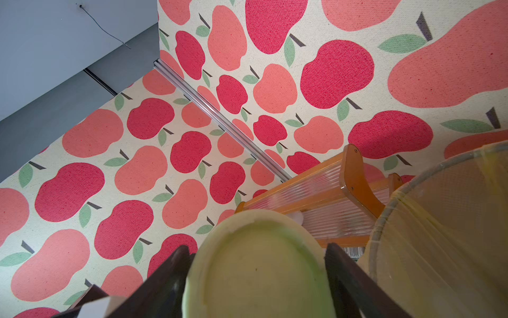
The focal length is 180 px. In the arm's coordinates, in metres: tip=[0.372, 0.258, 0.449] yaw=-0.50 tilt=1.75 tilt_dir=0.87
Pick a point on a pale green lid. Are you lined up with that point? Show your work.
Pale green lid: pixel (258, 272)
Spot straight below the gripper: (256, 254)
Error right in the picture: about -0.003 m
Error up in the picture: about -0.005 m
Picture right, in the arm's axes = (cos(yaw), sin(yaw)) = (cos(-0.50), sin(-0.50)) = (0.878, -0.479)
Picture up, in the arm's axes = (-sin(yaw), cos(yaw)) = (0.479, 0.878)
Move = error right * picture right + error up * picture up = -0.003 * (0.878, -0.479) + (-0.005) * (0.479, 0.878) = (-0.005, -0.003) m
New position = tip + move = (0.372, 0.258) + (-0.005, -0.003) = (0.367, 0.255) m
Distance to move = sqrt((-0.005)^2 + (-0.003)^2) = 0.006 m
Lined up (within 0.02 m)? 0.006 < 0.02, so yes
